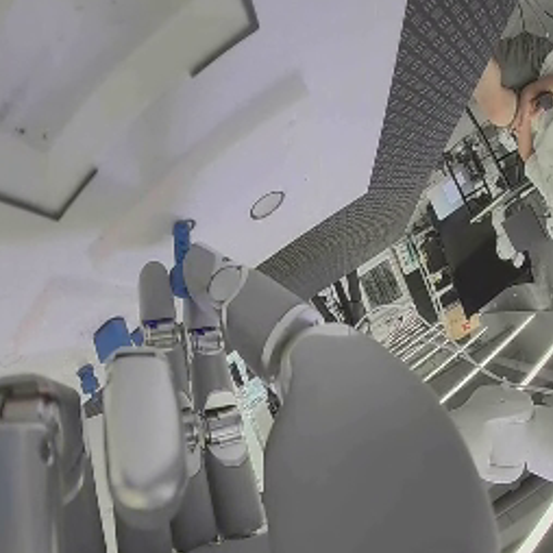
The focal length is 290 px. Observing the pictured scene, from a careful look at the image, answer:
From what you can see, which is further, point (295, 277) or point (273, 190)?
point (295, 277)

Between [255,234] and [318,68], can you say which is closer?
[318,68]

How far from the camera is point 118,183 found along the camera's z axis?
0.097 meters

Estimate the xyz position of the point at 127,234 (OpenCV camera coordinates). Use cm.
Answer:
(-6.6, -1.8, 12.2)

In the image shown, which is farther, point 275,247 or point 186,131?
point 275,247

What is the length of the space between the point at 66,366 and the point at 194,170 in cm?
17.3

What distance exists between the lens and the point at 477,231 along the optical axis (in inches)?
104.19

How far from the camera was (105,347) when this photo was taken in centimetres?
16.8

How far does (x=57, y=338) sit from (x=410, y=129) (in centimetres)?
26.7

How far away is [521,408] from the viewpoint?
1.030 ft

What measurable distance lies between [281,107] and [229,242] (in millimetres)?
90

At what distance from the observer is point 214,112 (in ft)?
0.327

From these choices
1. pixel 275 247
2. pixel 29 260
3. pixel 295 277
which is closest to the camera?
pixel 29 260

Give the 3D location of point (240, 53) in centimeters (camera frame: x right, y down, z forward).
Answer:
(-1.1, -5.8, 8.6)

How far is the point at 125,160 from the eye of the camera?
0.091 metres

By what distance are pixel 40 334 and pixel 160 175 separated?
0.359 feet

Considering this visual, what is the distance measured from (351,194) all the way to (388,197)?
93 millimetres

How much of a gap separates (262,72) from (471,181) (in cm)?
304.1

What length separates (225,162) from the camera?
4.90 inches

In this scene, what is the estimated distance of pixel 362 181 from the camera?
23.9 centimetres

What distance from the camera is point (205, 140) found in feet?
0.354

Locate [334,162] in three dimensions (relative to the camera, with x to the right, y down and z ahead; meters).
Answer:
(0.036, -0.059, 0.184)

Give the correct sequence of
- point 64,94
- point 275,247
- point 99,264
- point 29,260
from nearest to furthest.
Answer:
point 64,94, point 29,260, point 99,264, point 275,247
